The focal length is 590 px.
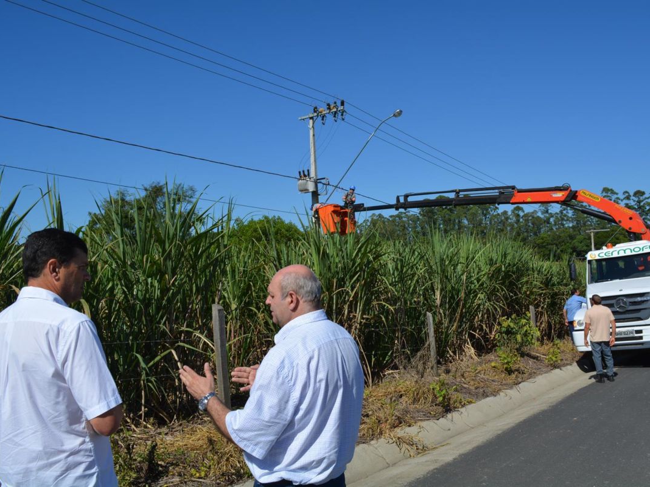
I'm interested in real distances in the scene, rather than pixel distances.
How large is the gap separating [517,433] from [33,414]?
21.2 feet

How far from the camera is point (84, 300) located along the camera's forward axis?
5.51 m

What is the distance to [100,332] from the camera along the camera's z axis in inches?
228

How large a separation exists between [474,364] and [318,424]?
29.7 ft

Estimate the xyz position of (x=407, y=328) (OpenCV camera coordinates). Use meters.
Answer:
(1.33, 1.37, 9.57)

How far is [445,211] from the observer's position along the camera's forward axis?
90.9ft

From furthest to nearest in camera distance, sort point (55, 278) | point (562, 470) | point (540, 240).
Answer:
point (540, 240), point (562, 470), point (55, 278)

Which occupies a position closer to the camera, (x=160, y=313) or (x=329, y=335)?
(x=329, y=335)

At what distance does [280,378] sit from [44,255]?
1.10 meters

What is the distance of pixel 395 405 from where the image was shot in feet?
24.1

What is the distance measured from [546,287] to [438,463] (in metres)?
12.0

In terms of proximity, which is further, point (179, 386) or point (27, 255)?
point (179, 386)

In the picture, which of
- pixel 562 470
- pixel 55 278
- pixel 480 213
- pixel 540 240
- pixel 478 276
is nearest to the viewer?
pixel 55 278

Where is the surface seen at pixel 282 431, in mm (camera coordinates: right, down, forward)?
(-175, 778, 2458)

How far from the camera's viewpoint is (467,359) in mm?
11433

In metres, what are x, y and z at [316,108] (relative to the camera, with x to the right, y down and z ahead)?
(-0.44, -6.81, 29.92)

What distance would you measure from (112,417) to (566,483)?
457cm

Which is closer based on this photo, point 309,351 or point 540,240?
point 309,351

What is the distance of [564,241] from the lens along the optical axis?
7650cm

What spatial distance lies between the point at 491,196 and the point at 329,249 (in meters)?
13.1

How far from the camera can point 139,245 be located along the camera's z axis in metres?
6.24

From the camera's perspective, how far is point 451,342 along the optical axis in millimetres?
11648

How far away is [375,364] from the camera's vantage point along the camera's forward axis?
898 cm
